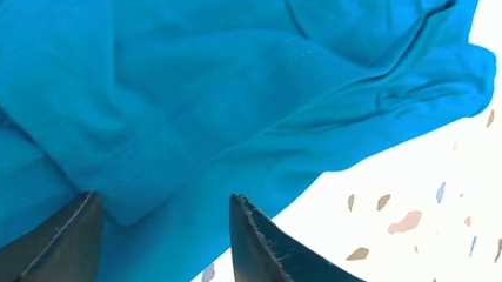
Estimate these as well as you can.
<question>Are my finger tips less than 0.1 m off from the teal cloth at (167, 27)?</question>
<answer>Yes.</answer>
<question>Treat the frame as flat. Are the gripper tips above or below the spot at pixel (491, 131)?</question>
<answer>Below.</answer>
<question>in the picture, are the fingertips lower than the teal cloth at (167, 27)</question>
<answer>Yes.</answer>
